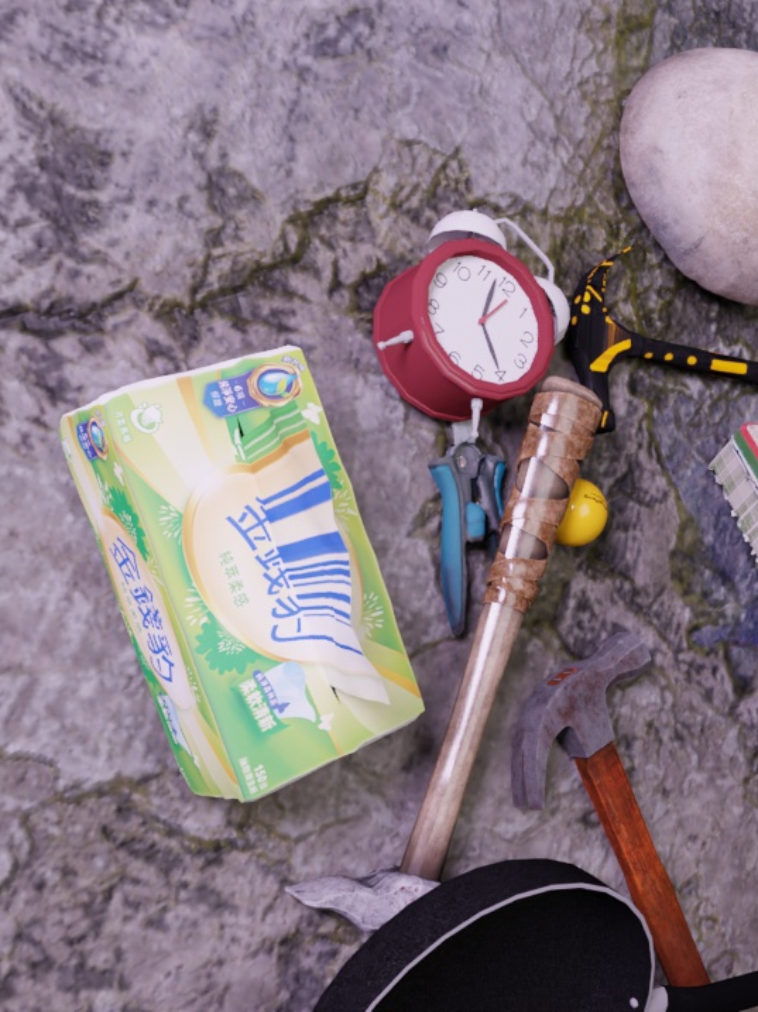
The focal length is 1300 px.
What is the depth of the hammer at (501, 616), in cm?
69.3
